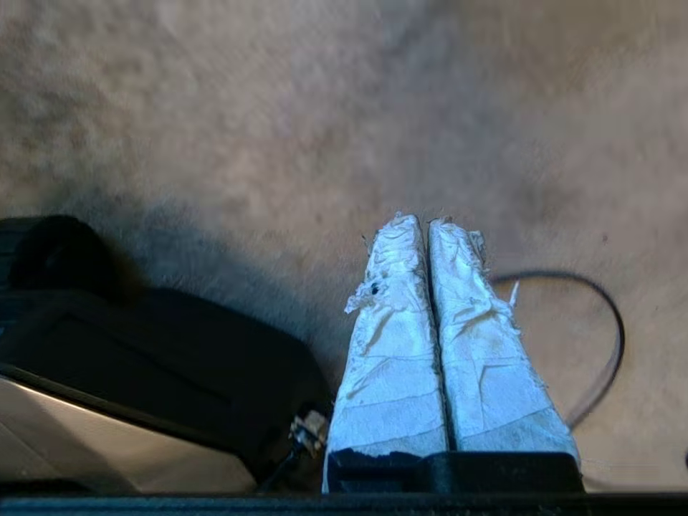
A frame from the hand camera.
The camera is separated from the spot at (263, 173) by 0.45 m.
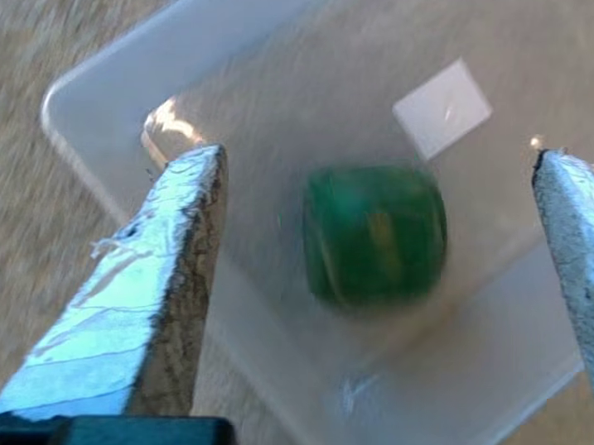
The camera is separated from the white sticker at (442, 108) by 0.25 m.
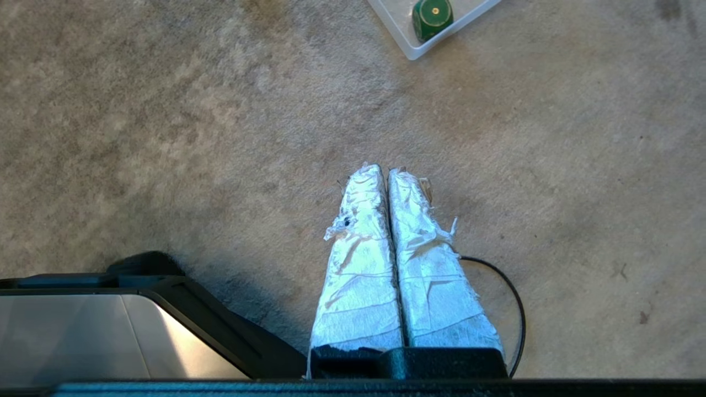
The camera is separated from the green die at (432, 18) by 0.51 m.
